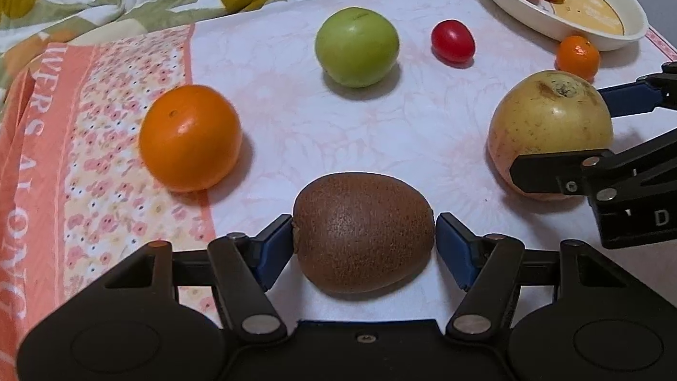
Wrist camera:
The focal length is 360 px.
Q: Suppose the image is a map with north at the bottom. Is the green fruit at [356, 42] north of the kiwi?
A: no
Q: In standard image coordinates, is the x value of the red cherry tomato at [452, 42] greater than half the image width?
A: yes
